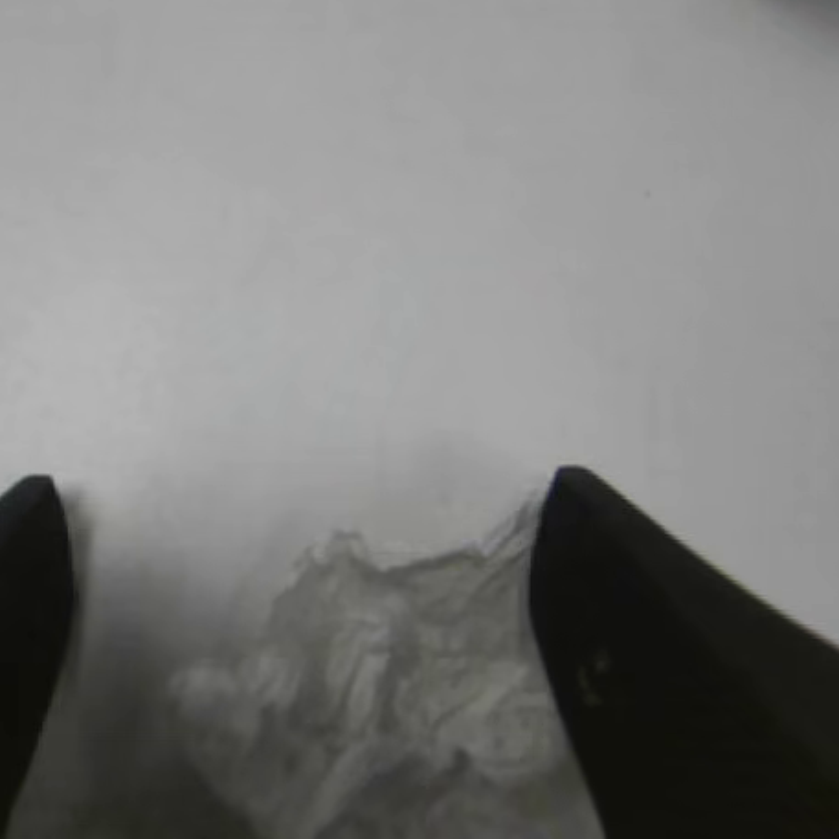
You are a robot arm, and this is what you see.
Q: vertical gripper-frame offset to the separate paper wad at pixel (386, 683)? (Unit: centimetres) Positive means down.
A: 0.9
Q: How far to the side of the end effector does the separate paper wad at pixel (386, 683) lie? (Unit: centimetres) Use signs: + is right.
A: 0.9
